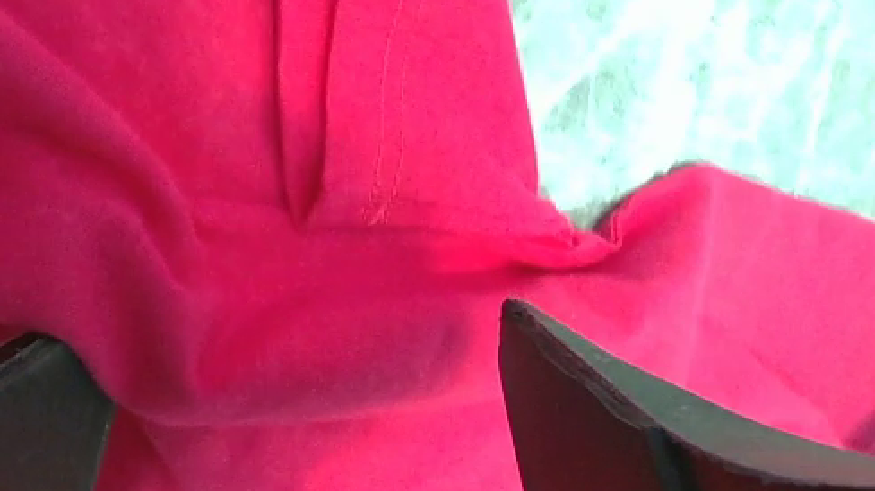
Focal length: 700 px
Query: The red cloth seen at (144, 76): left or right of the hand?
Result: left
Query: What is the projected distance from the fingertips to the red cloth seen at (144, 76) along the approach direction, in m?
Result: 0.028
